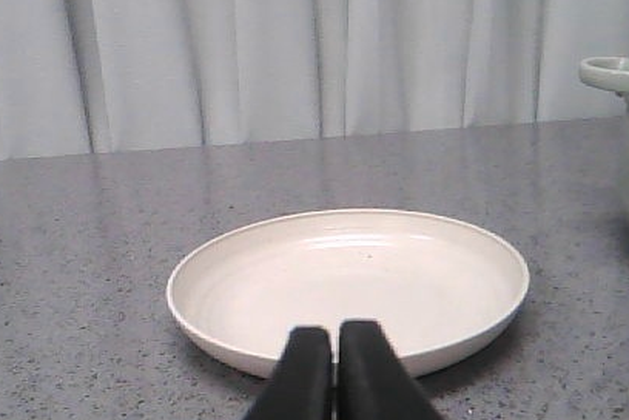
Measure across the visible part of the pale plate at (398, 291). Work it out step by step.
Real size ≈ 19.0 cm
Opposite edges: (167, 294), (526, 290)
Size in pixels = √((526 - 167)² + (294 - 290)²) = 359 px
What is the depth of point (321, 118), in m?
0.852
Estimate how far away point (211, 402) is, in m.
0.358
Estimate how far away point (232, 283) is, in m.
0.455
